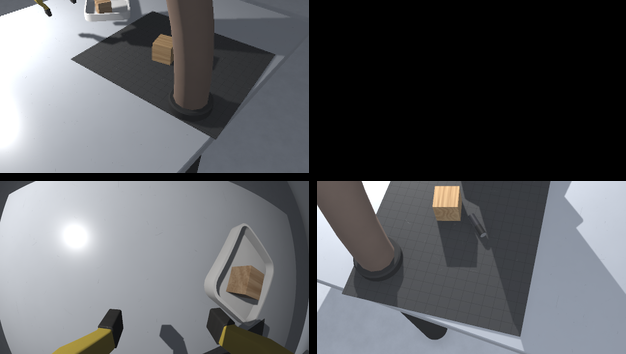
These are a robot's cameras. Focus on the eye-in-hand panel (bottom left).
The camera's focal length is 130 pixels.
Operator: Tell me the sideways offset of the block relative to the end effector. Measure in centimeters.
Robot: I'd say 12 cm right.
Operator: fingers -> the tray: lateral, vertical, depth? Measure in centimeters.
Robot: 14 cm right, 4 cm up and 10 cm forward in the gripper frame.
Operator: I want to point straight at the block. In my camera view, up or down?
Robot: Up, in the camera frame.
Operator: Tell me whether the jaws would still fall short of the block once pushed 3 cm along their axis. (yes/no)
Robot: yes
